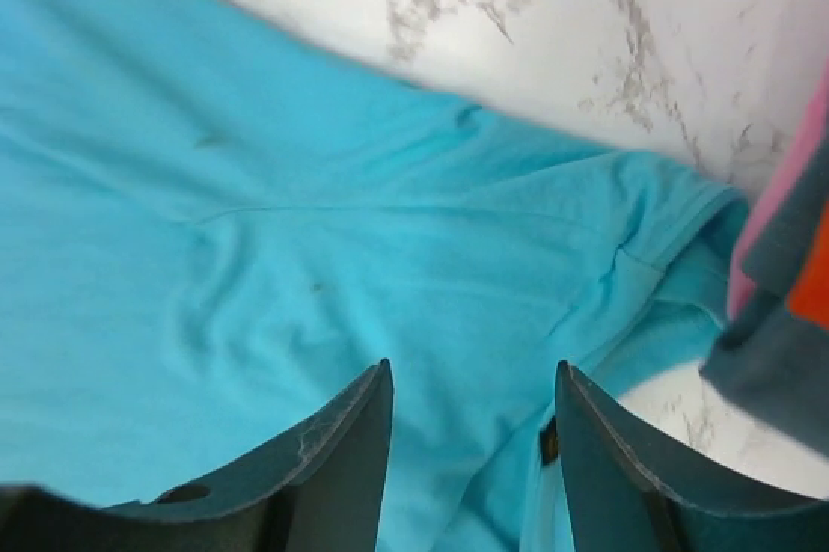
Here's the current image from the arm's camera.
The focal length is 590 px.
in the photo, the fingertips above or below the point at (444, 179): Below.
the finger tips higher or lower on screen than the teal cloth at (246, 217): Lower.
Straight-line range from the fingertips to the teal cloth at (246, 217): 17.5cm.
